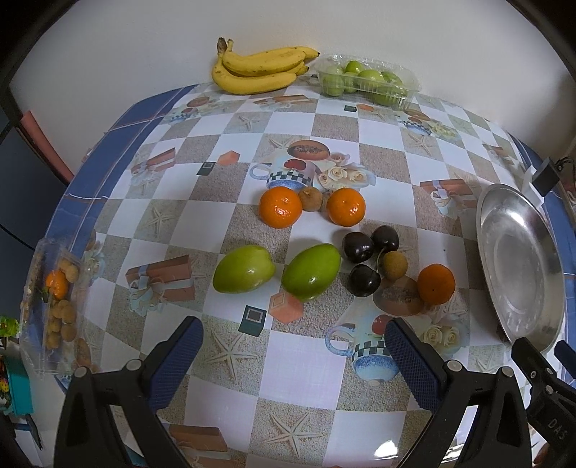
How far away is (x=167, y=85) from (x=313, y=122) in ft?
1.559

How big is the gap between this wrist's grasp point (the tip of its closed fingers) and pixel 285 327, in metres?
0.055

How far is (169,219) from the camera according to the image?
0.232 metres

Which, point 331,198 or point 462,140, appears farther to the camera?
point 462,140

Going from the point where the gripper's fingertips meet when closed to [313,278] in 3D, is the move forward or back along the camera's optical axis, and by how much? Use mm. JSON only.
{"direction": "forward", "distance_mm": 32}

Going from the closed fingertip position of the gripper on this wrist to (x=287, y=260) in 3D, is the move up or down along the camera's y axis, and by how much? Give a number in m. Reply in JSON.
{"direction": "up", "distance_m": 0.028}

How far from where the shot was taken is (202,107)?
0.333 meters

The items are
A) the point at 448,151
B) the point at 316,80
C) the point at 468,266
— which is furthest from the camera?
the point at 316,80

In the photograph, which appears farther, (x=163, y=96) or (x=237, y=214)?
(x=163, y=96)

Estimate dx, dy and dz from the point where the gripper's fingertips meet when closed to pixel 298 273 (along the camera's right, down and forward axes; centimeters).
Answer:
(0.5, -1.9, 3.4)

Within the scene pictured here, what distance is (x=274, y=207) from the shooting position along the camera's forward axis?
19.0 centimetres

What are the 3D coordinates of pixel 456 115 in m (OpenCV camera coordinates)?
(0.345, -0.290, 0.298)

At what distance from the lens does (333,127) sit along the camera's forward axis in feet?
0.899

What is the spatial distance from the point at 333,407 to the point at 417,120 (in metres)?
0.419

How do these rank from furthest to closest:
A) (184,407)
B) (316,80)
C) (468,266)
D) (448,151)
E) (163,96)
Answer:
(163,96)
(316,80)
(448,151)
(468,266)
(184,407)

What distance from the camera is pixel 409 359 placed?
77mm

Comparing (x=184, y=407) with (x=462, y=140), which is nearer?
(x=184, y=407)

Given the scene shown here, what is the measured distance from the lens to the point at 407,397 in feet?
0.473

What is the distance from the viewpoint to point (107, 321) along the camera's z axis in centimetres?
18.4

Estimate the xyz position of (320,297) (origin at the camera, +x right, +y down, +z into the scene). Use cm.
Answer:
(2.5, 3.8, 18.8)

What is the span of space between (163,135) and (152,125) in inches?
3.14

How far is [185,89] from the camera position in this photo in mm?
394

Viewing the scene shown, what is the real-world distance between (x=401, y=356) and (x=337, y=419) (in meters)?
0.109

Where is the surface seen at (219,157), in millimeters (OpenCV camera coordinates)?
(-97, -128, 264)

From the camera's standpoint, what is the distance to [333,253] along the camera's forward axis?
0.175 meters

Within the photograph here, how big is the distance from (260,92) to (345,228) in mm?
325

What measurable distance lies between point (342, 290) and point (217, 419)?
0.540 feet
